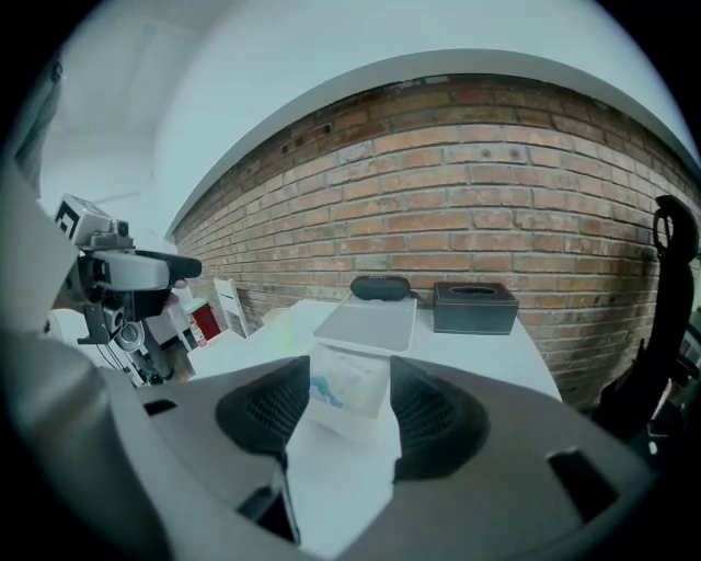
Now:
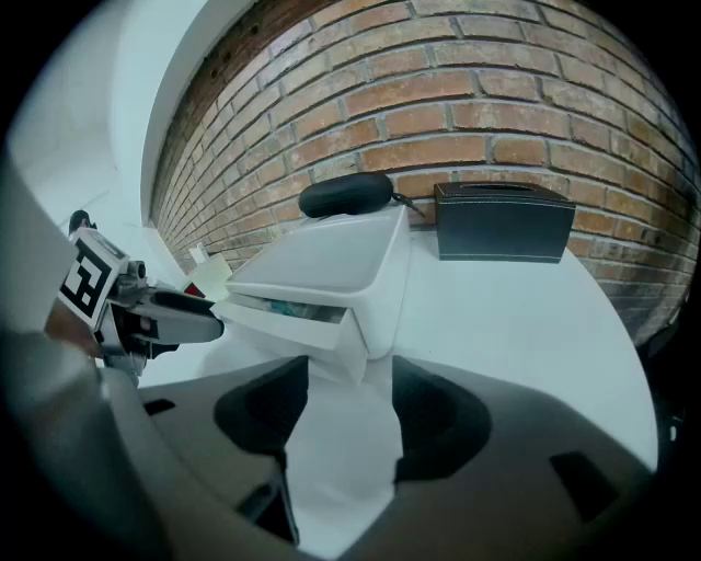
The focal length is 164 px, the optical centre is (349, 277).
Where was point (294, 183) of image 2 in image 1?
[338, 262]
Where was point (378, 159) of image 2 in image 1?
[401, 262]
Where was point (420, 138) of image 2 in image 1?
[429, 253]
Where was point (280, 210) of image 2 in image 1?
[321, 277]
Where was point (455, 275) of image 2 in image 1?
[442, 342]
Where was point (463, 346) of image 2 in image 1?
hidden
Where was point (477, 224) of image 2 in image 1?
[456, 314]
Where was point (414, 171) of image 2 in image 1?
[423, 272]
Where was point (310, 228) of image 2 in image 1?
[357, 305]
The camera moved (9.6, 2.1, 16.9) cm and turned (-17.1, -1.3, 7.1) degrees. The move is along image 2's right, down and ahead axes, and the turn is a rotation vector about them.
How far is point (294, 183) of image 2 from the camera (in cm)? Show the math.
Match in image 1: (338, 262)
Lens distortion: too large to triangulate
Depth ≈ 37.2 cm
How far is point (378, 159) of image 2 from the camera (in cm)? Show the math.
Match in image 1: (401, 262)
Lens distortion: too large to triangulate
Depth ≈ 27.5 cm
